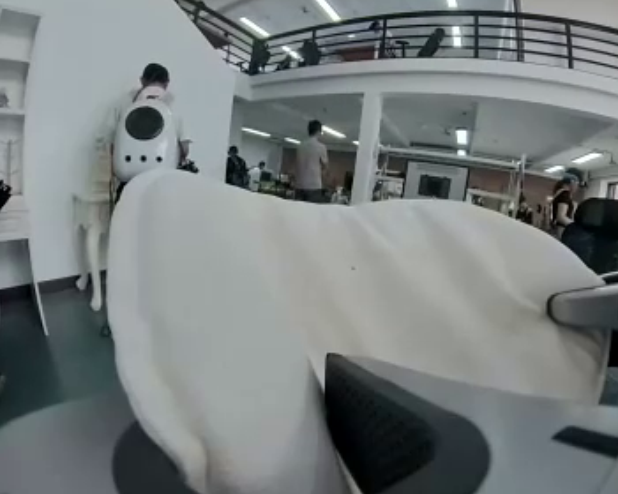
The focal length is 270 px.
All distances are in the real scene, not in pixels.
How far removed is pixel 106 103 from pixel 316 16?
6299mm

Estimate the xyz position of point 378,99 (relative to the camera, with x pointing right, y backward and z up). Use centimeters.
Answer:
(98.2, -329.8, 201.2)

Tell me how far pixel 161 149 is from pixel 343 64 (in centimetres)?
334.8

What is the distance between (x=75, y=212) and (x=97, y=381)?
4.044ft

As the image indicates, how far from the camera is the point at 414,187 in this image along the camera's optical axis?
5.561ft

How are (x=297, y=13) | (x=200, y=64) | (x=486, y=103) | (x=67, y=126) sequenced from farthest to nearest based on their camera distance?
(x=297, y=13) → (x=486, y=103) → (x=200, y=64) → (x=67, y=126)

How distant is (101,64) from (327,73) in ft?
10.08

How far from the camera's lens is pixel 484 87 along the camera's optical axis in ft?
8.60

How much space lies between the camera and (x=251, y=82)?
4.21m

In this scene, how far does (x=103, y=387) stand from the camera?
97.7 cm

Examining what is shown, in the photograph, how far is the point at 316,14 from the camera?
524.8 centimetres

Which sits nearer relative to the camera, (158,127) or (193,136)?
(158,127)

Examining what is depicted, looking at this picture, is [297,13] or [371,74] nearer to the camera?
[371,74]

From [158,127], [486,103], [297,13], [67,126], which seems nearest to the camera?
[158,127]

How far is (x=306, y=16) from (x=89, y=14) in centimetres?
615.1

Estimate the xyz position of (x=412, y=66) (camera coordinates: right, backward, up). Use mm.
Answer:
(1370, -2900, 2313)

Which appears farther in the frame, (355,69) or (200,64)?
(355,69)

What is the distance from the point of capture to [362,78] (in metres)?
3.32

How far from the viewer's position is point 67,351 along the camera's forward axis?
1080 mm

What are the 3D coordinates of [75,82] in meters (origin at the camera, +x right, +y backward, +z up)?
(-1.569, -1.218, 1.088)

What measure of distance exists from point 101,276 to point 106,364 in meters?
0.99

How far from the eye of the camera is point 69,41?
1074 millimetres

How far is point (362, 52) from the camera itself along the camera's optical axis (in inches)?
136.48
